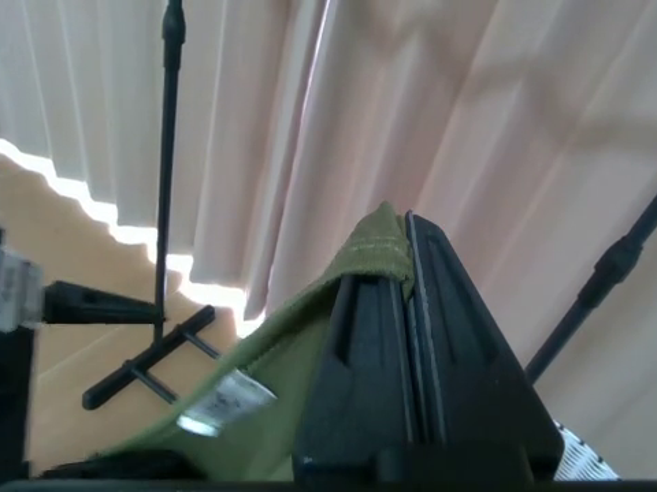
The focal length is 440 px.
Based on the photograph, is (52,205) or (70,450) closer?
(70,450)

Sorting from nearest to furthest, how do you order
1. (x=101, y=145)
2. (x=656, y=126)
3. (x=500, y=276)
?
(x=656, y=126) < (x=500, y=276) < (x=101, y=145)

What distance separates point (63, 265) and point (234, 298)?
1.610 ft

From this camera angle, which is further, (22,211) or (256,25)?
(22,211)

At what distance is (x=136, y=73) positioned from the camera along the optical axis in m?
1.013

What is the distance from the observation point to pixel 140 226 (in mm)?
1357

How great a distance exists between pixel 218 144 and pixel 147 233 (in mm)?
523

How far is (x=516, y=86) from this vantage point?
695 mm

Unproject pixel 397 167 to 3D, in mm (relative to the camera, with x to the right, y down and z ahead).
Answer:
(134, -151, 838)

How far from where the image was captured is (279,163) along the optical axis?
0.980 meters

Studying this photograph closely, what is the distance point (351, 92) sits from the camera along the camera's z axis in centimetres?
82.0

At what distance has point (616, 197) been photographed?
27.94 inches

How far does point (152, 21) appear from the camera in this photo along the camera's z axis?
91.4cm

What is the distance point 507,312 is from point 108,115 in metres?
1.062

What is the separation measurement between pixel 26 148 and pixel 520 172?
138.7cm

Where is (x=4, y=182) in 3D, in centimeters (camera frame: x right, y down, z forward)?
(-104.3, -20.6, 150.1)

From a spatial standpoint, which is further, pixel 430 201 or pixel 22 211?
pixel 22 211

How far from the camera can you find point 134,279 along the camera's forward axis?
1310mm

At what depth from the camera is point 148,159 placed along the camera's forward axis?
1.164 metres

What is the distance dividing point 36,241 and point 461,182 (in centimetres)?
123.0

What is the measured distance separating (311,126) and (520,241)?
0.461 metres

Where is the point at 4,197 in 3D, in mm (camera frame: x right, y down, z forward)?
(-1011, -152, 1456)

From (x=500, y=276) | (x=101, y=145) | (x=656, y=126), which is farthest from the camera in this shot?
(x=101, y=145)
